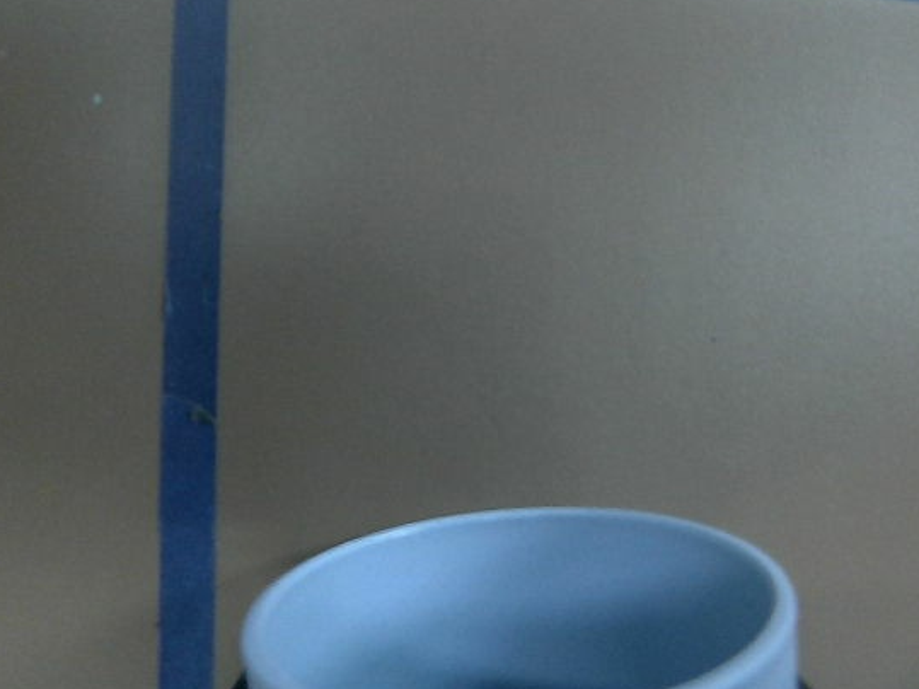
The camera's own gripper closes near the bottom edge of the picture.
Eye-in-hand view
In this image, the depth of the cup at <539, 642> is roughly 16 cm.
